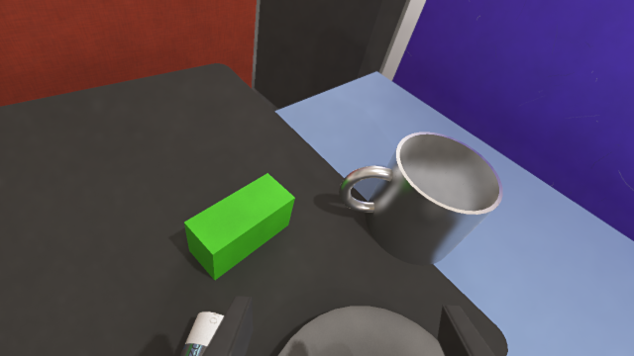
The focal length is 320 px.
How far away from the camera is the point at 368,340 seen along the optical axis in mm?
225

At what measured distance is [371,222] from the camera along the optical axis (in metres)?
0.294

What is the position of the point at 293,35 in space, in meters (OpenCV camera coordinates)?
(-0.100, -0.613, 1.373)

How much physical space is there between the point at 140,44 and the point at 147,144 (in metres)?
0.339

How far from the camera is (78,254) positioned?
234 millimetres

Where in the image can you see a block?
(239, 224)

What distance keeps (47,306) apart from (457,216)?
283 mm

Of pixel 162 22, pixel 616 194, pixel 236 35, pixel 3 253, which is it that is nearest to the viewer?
pixel 3 253

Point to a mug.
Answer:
(414,213)

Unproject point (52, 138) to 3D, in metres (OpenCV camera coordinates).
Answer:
(-0.245, -0.036, 0.297)

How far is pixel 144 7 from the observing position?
520 mm

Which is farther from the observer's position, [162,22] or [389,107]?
[162,22]

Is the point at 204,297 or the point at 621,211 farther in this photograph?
the point at 621,211

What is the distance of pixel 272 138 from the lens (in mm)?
357

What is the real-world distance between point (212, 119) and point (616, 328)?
438mm

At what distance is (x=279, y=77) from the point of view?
1.563m

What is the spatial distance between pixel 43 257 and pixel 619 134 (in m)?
0.614

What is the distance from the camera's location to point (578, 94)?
16.45 inches

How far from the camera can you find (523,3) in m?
0.417
